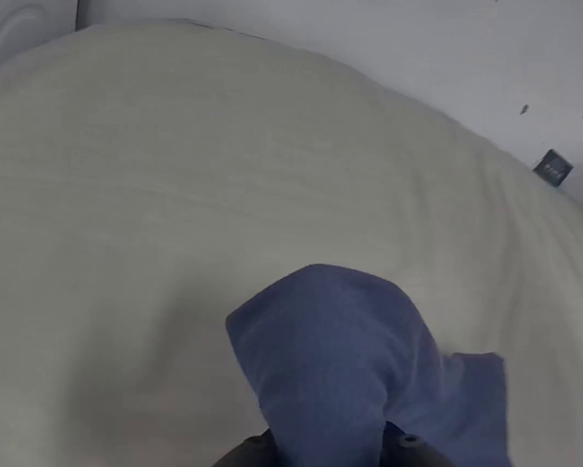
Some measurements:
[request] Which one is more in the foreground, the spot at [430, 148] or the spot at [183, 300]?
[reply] the spot at [183, 300]
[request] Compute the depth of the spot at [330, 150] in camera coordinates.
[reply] about 387 mm
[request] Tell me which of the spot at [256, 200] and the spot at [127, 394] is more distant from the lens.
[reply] the spot at [256, 200]
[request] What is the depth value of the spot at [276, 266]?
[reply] about 233 mm
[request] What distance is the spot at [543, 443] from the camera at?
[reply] about 170 mm
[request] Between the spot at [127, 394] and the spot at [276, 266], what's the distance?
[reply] about 137 mm
